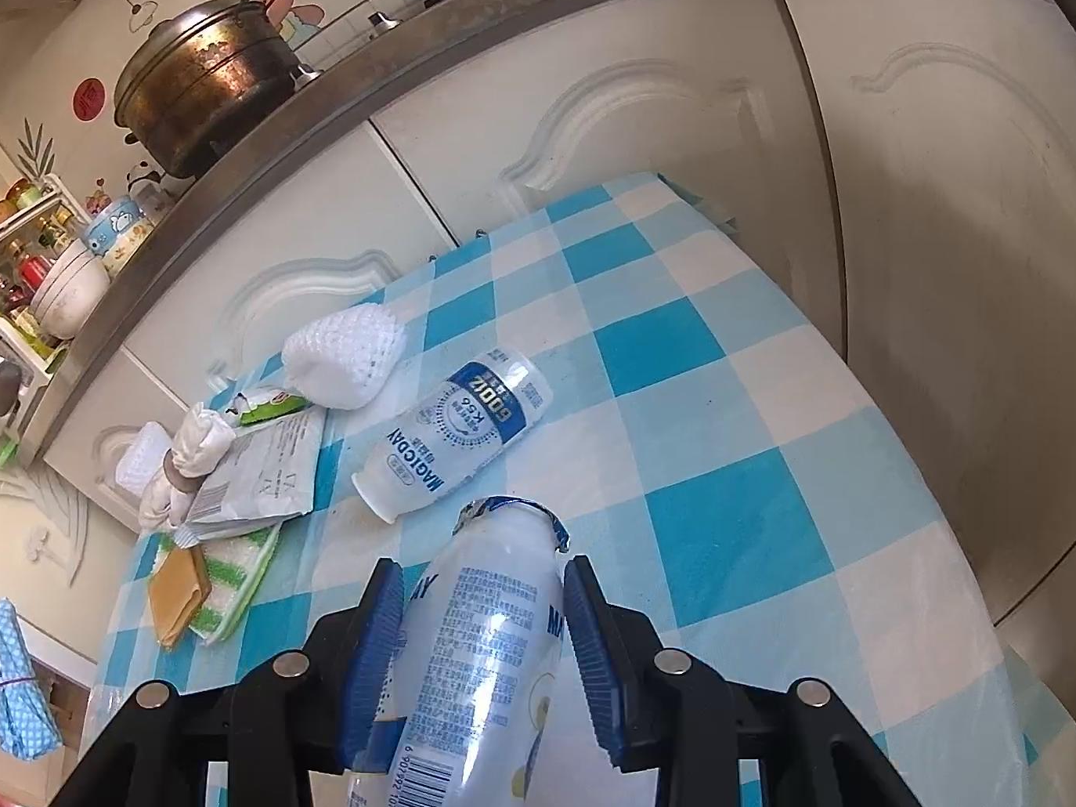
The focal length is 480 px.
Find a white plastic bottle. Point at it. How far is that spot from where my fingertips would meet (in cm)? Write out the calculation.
Where the fingertips would meet: at (492, 583), depth ≈ 12.9 cm
White plastic bottle: at (496, 396), depth ≈ 21.0 cm
Forward = object depth - fingertip depth = 21.0 - 12.9 = 8.1 cm
Right of the fingertips ≈ 0.2 cm
Down from the fingertips ≈ -6.0 cm
Total distance = √(forward² + right² + down²) = √(8.1² + 0.2² + (-6.0)²) = 10.1 cm
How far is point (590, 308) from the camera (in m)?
0.268
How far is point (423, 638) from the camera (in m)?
0.105
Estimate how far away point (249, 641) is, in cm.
23.2
